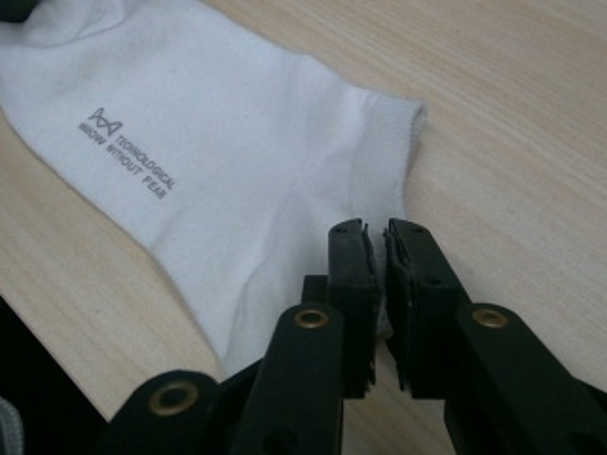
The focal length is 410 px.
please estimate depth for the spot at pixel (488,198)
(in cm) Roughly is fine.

Roughly 12cm from the viewpoint.

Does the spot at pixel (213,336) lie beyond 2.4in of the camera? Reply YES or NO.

YES.

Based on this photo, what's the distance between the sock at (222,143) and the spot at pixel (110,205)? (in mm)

About 40mm.

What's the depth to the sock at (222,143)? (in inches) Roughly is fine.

Somewhere near 5in.

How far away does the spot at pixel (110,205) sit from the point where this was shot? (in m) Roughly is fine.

The camera is 0.14m from the spot at pixel (110,205).

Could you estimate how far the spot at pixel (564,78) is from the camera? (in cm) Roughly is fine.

13cm or so.

